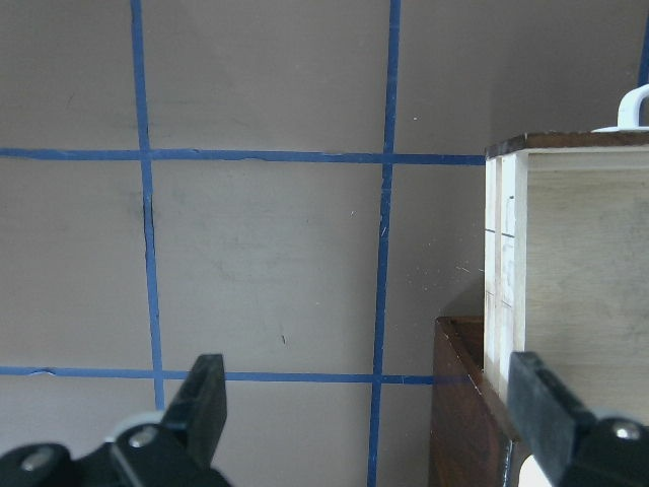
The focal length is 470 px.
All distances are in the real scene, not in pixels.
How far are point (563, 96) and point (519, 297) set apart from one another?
244 mm

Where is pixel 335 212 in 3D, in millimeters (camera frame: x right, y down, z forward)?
(3, -30, 479)

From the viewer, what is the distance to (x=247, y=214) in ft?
1.572

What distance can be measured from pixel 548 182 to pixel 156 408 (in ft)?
1.500

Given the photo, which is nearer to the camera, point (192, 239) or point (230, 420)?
point (192, 239)

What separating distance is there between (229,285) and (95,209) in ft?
0.506

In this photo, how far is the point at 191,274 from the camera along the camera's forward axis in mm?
492

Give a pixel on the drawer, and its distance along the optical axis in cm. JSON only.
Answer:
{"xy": [568, 264], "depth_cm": 36.9}

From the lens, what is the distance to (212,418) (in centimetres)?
13.0

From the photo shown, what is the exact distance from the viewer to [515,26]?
44.2 centimetres

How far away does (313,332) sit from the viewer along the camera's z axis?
1.657ft

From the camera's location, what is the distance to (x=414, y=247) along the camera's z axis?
1.593ft

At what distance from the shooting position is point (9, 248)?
1.598ft

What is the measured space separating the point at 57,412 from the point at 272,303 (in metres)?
0.275

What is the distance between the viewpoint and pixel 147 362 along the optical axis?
514mm

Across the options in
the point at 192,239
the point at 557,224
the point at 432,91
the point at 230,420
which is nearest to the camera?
the point at 557,224

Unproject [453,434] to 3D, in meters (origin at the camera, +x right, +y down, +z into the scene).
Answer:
(0.110, 0.174, 0.428)

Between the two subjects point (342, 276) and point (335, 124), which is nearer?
point (335, 124)
